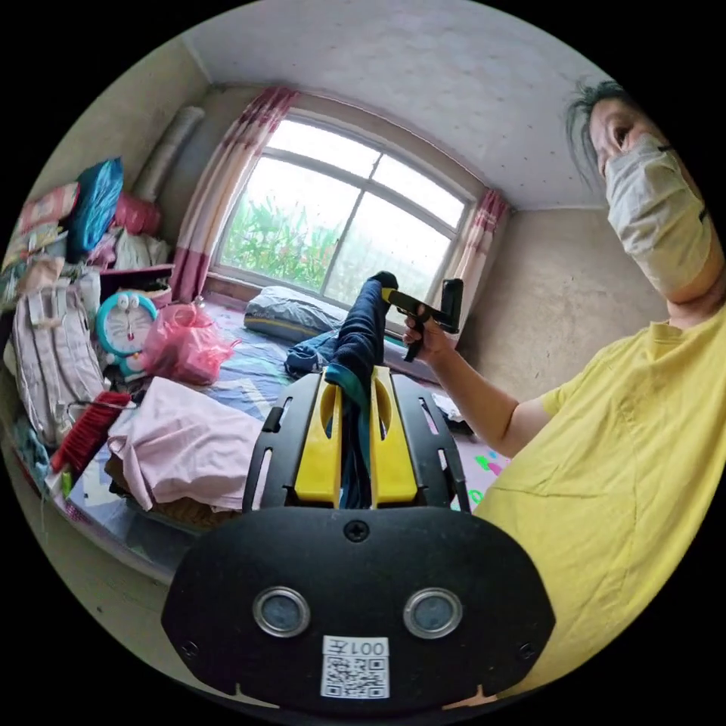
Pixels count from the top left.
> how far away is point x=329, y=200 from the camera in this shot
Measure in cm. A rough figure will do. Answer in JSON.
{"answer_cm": 214}
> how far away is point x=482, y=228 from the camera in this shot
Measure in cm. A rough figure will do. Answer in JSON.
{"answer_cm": 238}
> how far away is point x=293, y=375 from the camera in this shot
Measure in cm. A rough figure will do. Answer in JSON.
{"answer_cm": 133}
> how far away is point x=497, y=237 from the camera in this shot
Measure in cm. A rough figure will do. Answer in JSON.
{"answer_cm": 265}
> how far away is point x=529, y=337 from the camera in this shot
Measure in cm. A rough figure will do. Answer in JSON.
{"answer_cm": 214}
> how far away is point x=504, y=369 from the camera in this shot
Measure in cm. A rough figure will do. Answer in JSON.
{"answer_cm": 240}
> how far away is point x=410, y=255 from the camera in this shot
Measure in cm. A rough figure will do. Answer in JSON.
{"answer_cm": 269}
